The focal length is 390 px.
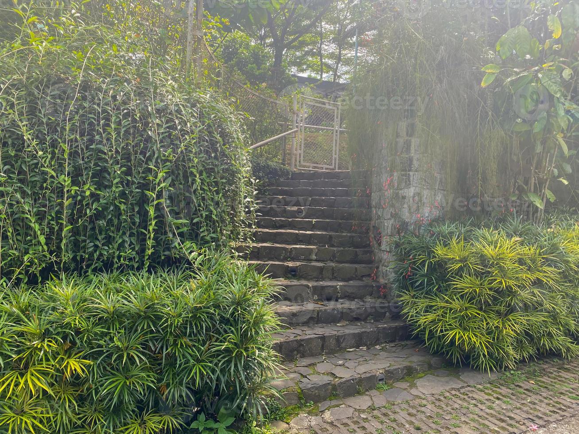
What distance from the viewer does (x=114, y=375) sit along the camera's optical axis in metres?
2.00

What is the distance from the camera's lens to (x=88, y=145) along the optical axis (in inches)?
104

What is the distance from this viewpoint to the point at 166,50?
4293mm

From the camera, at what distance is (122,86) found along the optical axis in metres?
2.77

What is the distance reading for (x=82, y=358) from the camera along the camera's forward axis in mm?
1996

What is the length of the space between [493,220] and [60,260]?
13.9ft

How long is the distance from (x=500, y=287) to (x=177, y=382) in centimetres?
271

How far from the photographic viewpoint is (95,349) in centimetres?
197

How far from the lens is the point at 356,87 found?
4.71m

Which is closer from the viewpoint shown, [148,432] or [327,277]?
[148,432]

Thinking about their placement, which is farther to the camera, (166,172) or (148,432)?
(166,172)

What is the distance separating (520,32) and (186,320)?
165 inches

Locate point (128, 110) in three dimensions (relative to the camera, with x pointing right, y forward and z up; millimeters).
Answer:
(-1141, 2750, 756)

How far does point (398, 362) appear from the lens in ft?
10.8

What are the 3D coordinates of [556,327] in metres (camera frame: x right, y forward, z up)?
(2.49, 3.62, -1.03)

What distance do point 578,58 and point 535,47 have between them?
0.84 m

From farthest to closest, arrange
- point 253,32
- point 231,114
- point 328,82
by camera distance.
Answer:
point 328,82 > point 253,32 > point 231,114

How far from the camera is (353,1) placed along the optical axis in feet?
47.8

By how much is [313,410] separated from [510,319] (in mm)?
1889

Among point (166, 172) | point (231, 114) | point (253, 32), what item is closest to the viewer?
point (166, 172)

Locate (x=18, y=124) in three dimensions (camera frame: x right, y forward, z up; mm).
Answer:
(-1717, 2457, 586)

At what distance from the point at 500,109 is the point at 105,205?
160 inches

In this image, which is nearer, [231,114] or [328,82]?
[231,114]
